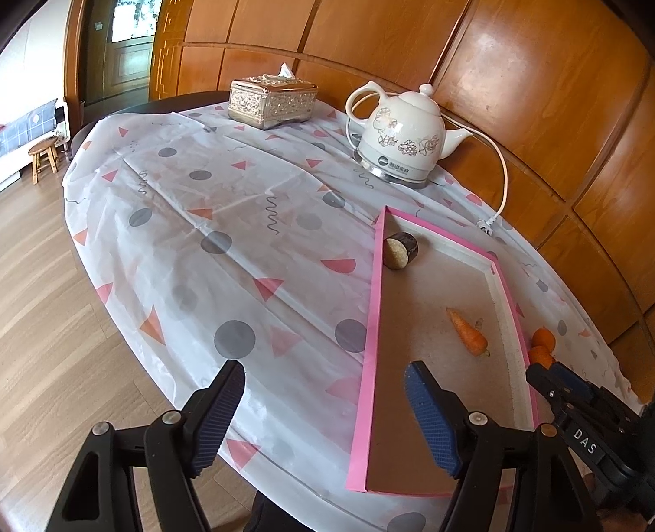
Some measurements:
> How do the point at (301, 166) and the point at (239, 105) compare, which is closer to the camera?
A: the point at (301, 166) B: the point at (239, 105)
A
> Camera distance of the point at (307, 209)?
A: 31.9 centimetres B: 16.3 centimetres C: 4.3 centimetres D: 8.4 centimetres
A
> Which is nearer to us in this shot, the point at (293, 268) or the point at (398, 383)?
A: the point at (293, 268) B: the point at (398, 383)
B
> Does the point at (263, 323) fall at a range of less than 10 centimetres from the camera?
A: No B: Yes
A
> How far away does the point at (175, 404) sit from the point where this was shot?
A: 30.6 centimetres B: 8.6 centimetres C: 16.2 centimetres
C
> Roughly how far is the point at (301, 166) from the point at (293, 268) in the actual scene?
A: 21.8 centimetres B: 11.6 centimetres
A
